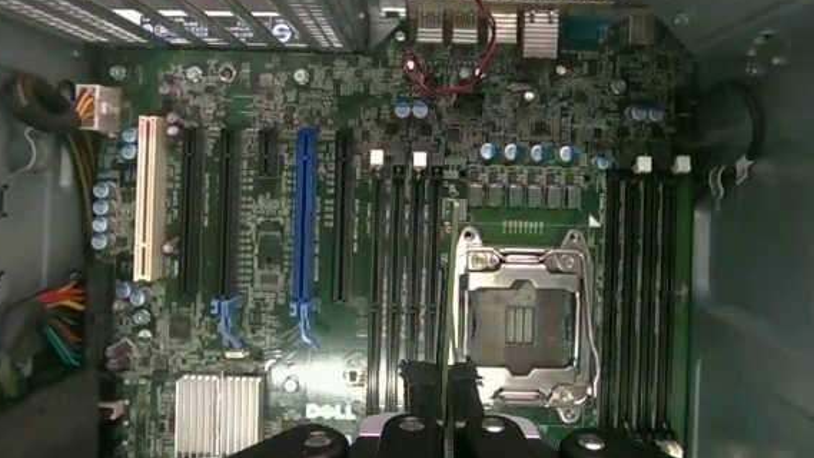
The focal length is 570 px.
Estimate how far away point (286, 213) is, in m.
0.30
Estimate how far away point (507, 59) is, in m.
0.30
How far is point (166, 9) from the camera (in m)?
0.23
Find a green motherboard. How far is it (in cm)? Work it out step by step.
Pixel: (405, 168)
Edges: (113, 273), (687, 234)
Apparent size = √((687 − 113)² + (273 − 234)²) = 575 px
Physical size ≈ 30.8 cm
Depth = focal length × physical size / apparent size = 570 × 30.8 / 575 = 30.5 cm
